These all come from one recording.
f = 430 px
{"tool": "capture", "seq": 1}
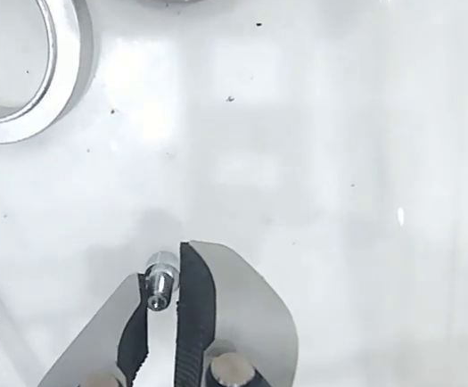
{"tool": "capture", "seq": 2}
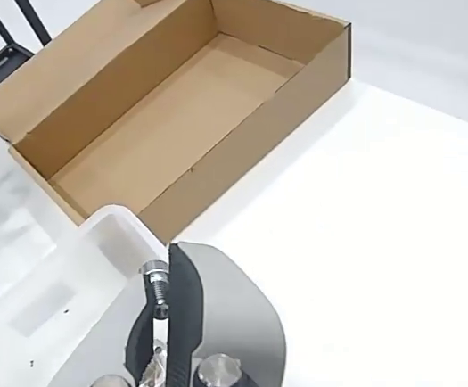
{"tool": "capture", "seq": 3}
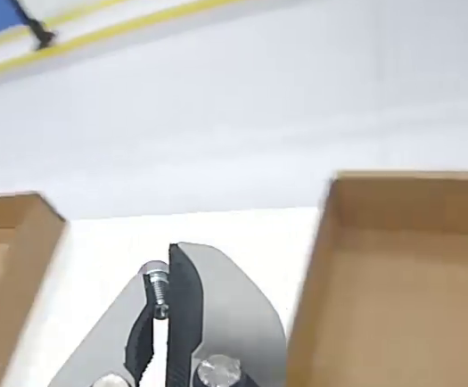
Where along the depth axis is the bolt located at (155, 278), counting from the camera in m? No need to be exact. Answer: That's 0.12 m.
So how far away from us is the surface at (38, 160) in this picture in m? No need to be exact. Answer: The depth is 1.73 m.
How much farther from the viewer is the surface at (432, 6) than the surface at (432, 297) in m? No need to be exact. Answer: Depth difference is 1.23 m.
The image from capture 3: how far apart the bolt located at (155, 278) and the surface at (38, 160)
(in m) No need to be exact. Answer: They're about 1.81 m apart.
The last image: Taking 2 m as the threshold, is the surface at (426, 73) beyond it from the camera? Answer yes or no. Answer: no
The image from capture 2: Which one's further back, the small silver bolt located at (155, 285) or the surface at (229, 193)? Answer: Farther: the surface at (229, 193)
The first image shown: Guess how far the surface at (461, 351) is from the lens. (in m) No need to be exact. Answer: I'd say 0.17 m.
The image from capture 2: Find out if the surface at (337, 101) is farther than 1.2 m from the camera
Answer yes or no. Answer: no
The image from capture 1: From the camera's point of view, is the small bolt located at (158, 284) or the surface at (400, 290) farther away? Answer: That's the surface at (400, 290).
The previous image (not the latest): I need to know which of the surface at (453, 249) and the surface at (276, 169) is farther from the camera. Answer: The surface at (276, 169) is deeper.
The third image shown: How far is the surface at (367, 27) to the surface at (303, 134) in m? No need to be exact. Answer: They're about 0.52 m apart.
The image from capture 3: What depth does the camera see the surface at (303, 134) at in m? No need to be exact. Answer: Roughly 1.37 m.
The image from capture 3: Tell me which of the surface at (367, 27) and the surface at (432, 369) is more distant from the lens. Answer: That would be the surface at (367, 27).
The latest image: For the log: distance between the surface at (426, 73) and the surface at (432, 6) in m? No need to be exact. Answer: roughly 0.35 m
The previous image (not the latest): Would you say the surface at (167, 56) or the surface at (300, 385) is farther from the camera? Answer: The surface at (167, 56), by depth.
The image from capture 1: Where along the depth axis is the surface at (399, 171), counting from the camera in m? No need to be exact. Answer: 0.14 m.
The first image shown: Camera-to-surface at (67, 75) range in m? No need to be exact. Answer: Looks like 0.12 m.
